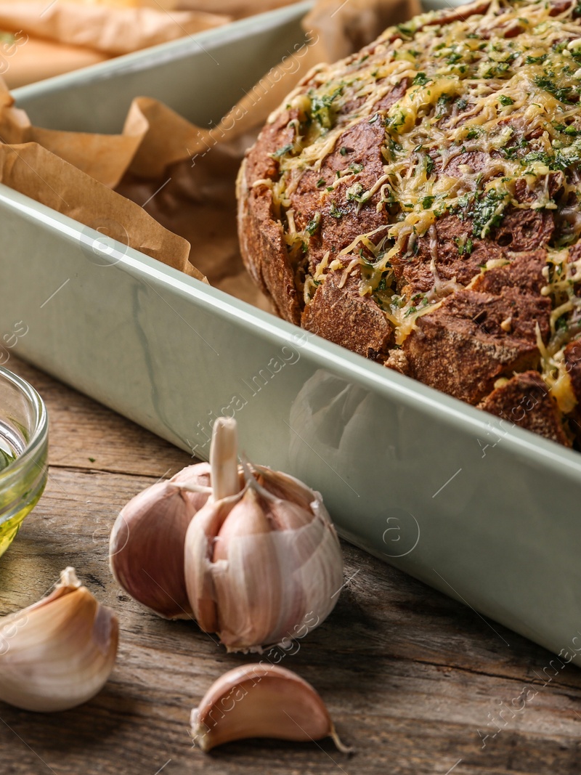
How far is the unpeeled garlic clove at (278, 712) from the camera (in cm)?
57.7
